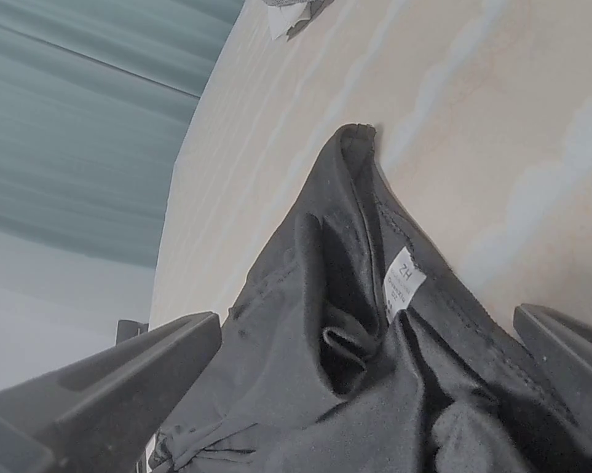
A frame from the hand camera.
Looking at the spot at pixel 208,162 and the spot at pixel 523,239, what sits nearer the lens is the spot at pixel 523,239.
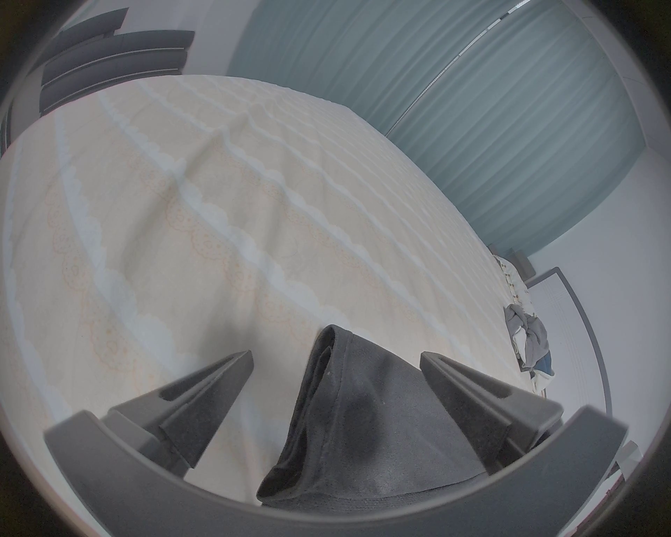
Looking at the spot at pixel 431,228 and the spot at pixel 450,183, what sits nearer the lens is the spot at pixel 431,228.
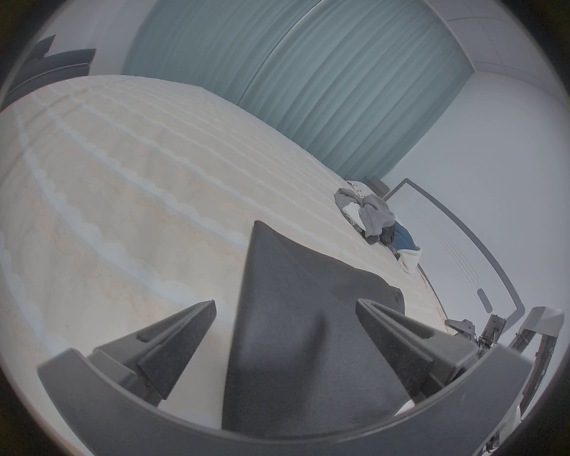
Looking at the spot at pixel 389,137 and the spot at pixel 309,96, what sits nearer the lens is the spot at pixel 309,96.
